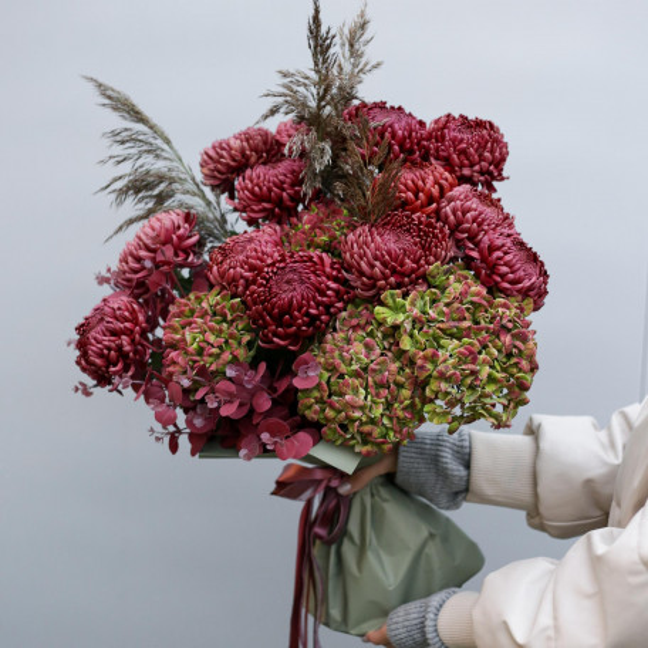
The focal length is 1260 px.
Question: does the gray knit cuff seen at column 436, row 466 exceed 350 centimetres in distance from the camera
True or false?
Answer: False

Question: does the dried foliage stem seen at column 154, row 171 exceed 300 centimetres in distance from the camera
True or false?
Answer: False

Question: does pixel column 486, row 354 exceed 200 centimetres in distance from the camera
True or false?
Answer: False

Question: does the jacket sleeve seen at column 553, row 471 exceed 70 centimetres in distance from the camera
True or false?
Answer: True

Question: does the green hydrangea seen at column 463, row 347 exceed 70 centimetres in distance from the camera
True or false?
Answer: True

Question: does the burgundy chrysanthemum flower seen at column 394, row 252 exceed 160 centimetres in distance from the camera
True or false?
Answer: False

